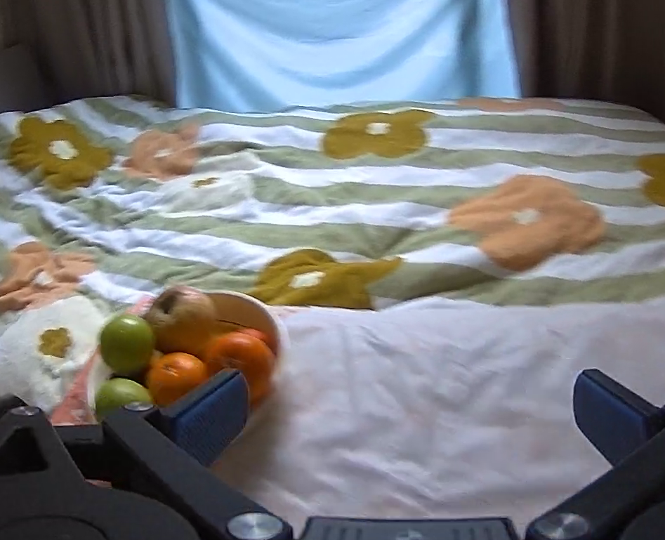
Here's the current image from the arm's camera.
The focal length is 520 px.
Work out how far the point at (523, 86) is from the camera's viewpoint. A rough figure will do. 1.47 metres
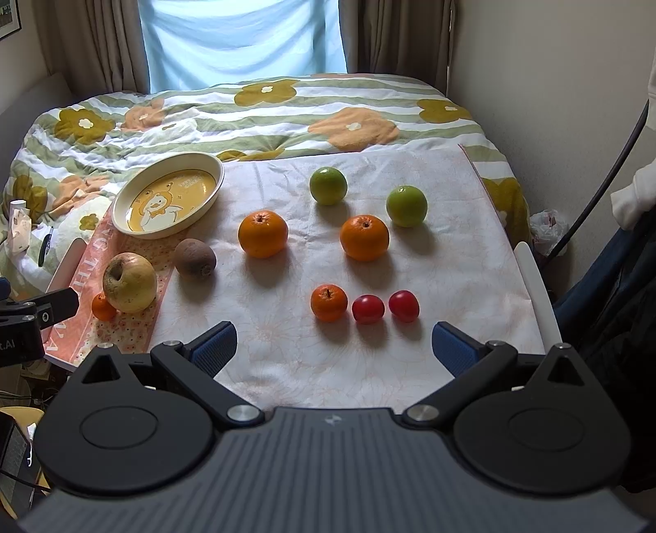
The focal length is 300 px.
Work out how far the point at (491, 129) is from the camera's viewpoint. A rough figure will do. 1.09 metres
